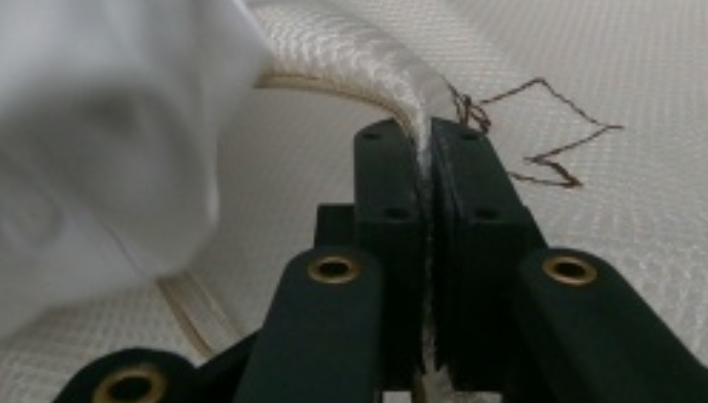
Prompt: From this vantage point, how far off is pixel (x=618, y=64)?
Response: Somewhere near 23 cm.

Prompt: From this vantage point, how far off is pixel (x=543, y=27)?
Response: Somewhere near 25 cm.

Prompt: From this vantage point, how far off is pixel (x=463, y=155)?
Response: Somewhere near 9 cm.

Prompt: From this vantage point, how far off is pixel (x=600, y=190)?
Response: Somewhere near 19 cm.

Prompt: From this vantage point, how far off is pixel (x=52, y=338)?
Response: Somewhere near 18 cm.

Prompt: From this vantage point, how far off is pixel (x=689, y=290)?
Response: Somewhere near 17 cm.

